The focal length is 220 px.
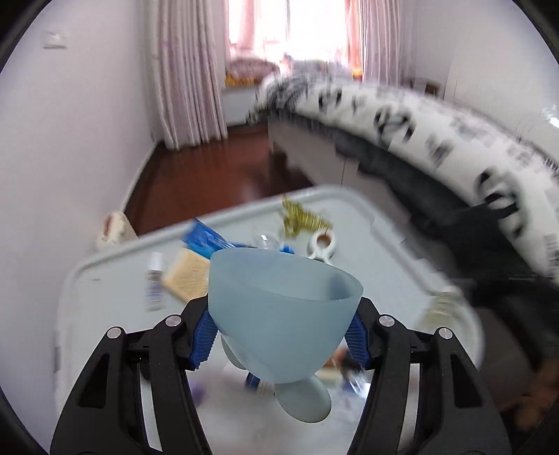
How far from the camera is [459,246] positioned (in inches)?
11.39

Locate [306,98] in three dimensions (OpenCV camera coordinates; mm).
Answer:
(86, -445, 641)

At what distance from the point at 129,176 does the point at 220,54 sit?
1.267 metres

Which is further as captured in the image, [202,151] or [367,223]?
[202,151]

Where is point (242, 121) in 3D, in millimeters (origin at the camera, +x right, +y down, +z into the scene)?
(-370, -998, 1826)

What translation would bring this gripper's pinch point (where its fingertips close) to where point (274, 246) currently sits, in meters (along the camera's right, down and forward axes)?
(-0.011, -0.005, 0.202)

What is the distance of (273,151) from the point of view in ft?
4.738

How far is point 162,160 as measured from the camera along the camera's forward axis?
1.557 m

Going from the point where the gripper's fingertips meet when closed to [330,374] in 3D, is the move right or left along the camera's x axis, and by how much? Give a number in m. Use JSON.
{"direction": "right", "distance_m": 0.050}

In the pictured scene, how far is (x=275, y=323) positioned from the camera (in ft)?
0.200

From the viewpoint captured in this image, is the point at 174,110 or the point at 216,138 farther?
the point at 216,138

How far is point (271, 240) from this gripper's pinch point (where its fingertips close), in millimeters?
214

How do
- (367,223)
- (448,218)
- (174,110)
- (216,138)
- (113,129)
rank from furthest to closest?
(216,138)
(174,110)
(113,129)
(367,223)
(448,218)

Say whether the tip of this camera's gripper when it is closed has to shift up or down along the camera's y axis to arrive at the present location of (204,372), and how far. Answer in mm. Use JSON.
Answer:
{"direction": "down", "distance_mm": 130}

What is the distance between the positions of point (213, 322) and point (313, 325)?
50 mm

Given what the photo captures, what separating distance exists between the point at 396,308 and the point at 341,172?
21.34 inches

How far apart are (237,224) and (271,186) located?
2.751 ft

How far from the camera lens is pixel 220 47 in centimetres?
128.5

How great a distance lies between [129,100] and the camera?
951mm

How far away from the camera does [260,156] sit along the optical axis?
1.476m

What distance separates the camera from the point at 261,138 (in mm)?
1755

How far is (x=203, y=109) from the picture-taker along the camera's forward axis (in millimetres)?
1511

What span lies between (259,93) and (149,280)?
3.769ft

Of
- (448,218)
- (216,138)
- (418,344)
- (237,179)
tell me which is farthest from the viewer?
(216,138)

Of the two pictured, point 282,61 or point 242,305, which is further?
point 282,61

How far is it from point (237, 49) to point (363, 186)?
7.185ft

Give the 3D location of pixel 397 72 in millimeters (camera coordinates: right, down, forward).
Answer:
(1345, -1809, 1745)
